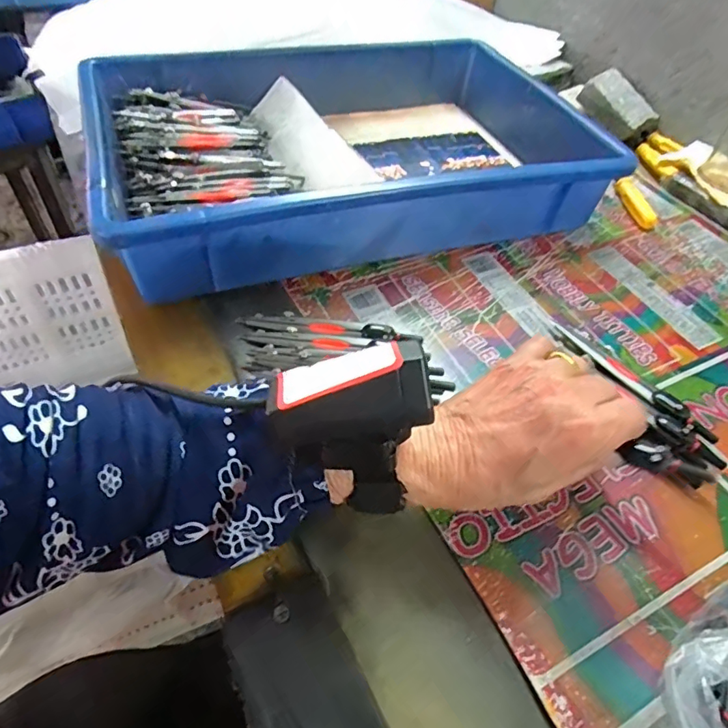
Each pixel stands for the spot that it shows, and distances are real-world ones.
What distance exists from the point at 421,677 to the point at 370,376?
0.480 ft

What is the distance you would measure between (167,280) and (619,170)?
0.37 meters

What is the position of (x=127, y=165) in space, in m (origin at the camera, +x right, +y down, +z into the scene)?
(-0.185, -0.156, 0.395)

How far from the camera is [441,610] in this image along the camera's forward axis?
0.832 feet

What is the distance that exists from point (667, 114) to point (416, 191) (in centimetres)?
41.9

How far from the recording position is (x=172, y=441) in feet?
0.73

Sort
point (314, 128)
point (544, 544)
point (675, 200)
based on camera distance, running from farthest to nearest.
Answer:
point (675, 200) > point (314, 128) > point (544, 544)

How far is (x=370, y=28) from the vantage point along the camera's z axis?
1.709 ft

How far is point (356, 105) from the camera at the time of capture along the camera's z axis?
58.7 cm

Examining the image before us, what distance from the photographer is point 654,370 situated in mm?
370

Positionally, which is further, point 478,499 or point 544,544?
point 544,544

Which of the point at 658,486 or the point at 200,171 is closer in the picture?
the point at 658,486

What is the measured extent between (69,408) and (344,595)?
0.512 ft

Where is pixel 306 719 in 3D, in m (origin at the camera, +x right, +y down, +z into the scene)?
(-0.024, 0.151, 0.214)

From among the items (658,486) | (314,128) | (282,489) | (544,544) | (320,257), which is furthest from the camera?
(314,128)

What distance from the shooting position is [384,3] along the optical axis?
50.1 centimetres

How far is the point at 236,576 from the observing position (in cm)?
25.3

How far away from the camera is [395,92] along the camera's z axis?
58.7cm

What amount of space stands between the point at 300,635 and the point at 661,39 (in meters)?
0.69

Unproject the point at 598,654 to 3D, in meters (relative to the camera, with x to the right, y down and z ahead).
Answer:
(0.114, 0.141, 0.244)

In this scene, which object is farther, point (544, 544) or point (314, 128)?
point (314, 128)

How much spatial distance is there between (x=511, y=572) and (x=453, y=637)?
0.05 meters

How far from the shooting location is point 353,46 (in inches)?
20.81
